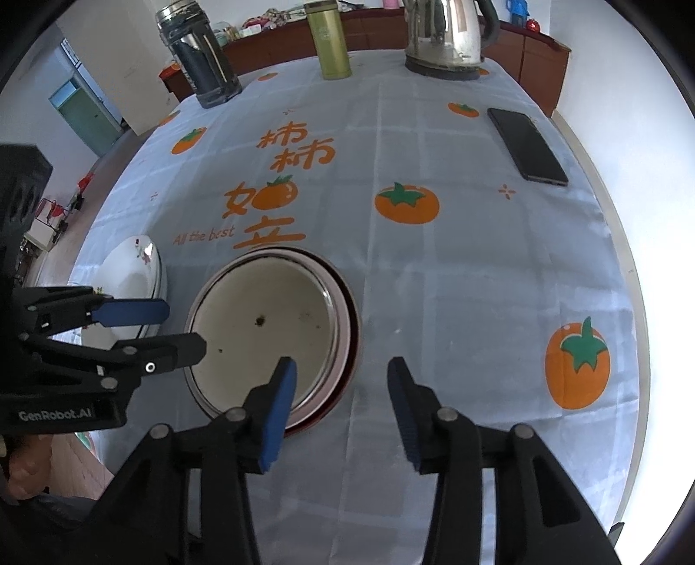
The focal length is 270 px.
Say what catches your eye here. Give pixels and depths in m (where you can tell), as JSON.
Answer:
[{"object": "black phone", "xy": [527, 145], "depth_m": 0.246}, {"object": "dark jar", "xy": [200, 60]}, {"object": "green flask", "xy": [332, 41]}, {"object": "persimmon-print tablecloth", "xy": [434, 270], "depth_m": 0.216}, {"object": "steel kettle", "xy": [447, 39]}]

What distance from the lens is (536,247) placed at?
0.203 metres

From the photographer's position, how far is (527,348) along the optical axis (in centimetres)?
17.5

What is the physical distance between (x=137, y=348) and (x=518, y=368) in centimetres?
25.1

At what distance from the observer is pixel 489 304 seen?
0.642 ft

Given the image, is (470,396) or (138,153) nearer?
(470,396)

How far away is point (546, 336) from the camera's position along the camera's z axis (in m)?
0.174

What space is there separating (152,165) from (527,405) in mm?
729

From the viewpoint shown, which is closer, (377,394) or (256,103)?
(377,394)

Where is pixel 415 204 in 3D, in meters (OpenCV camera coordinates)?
(0.074, -0.092, 0.245)

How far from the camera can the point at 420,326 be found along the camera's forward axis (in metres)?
0.201

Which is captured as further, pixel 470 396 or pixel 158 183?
pixel 158 183

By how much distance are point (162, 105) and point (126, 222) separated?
3.577 m

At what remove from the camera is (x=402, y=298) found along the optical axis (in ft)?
0.697

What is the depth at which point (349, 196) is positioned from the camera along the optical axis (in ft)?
0.866

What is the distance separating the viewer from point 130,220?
36.1 centimetres

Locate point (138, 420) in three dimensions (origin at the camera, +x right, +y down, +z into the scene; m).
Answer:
(-0.231, 0.141, 0.215)

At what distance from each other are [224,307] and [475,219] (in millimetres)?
232
